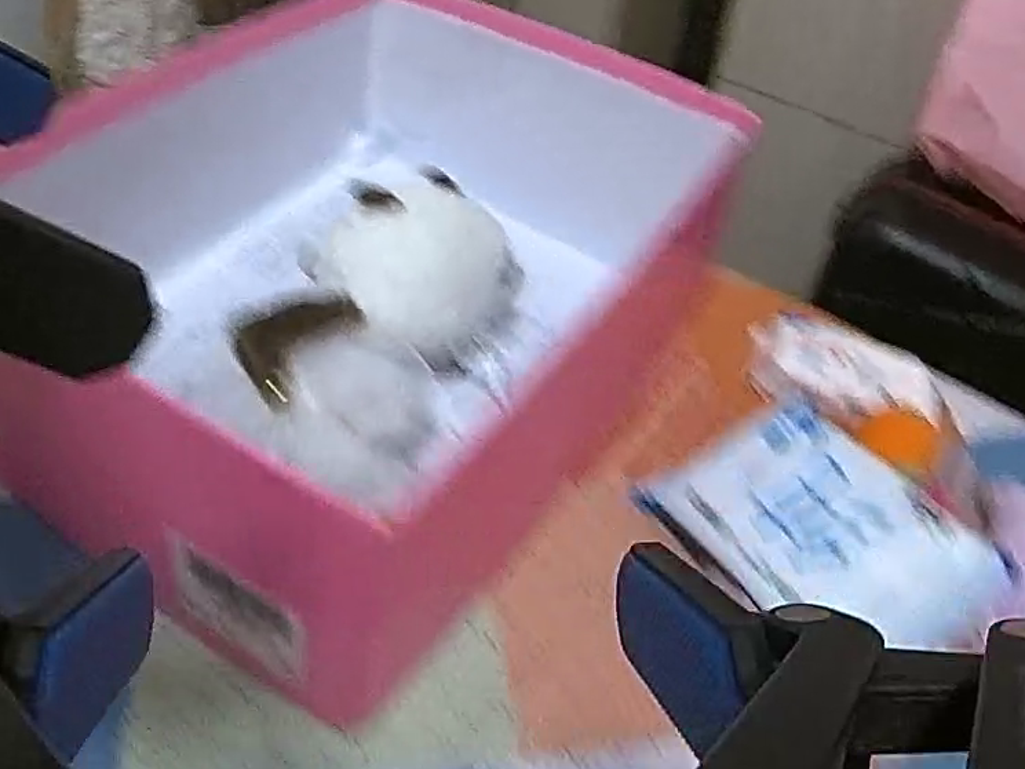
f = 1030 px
Confirm or deny: the white plush toy is wider than 20 cm. Write 1 for yes and 0 for no. 0
Work out how far the white plush toy is from the camera's viewpoint. [centimeters] Close to 39.5 cm.
I'd like to know the distance between the white plush toy at <420, 257> and the patchwork cloth at <528, 735>. [centimeters] Estimated: 18.2 cm.
Please report the distance between the lens and the patchwork cloth at <528, 735>. [centimeters] Its depth is about 31.2 cm.
How far is the box at <604, 163> from me, looking through this camera? [centimeters] About 47.5 cm.
